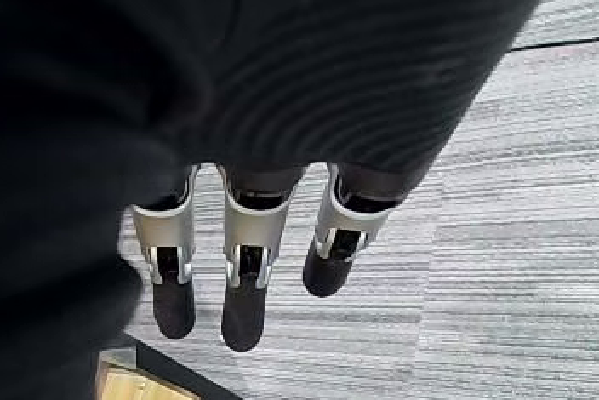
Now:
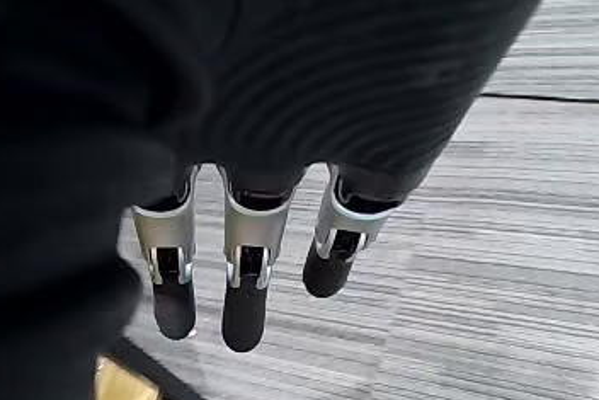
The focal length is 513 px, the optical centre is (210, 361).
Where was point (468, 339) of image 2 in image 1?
[507, 303]
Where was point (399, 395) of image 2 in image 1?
[441, 371]
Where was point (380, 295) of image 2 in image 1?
[409, 272]
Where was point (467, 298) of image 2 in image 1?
[500, 262]
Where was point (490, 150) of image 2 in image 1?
[505, 107]
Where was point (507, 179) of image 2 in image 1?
[526, 133]
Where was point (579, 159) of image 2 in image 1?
out of view
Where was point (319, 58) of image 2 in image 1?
on the gripper
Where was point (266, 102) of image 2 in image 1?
on the gripper
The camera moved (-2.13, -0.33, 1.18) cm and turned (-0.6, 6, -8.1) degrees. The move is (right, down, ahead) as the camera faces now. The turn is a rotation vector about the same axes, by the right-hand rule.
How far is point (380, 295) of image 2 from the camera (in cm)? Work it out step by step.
In image 1: (409, 272)
Lens distortion: small
With the camera's turn undone = (409, 272) rotated by (0.6, -6, 8.1) degrees = (360, 294)
Parallax in x = 360 - 380 = -20 px
Pixels from centre = 360 - 210 = 150 px
Depth = (focal length * move right - pixels from centre * move ahead) / parallax = (513 * (-2.13) - 150 * 1.18) / (-20) = (-1092.69 - 177) / (-20) = -1269.69 / (-20) = 63.5 cm
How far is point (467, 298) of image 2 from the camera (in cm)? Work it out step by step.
In image 1: (500, 262)
Lens distortion: small
With the camera's turn undone = (500, 262) rotated by (0.6, -6, 8.1) degrees = (444, 298)
Parallax in x = 444 - 467 = -23 px
Pixels from centre = 444 - 210 = 234 px
Depth = (focal length * move right - pixels from centre * move ahead) / parallax = (513 * (-2.13) - 234 * 1.18) / (-23) = (-1092.69 - 276.12) / (-23) = -1368.81 / (-23) = 59.5 cm
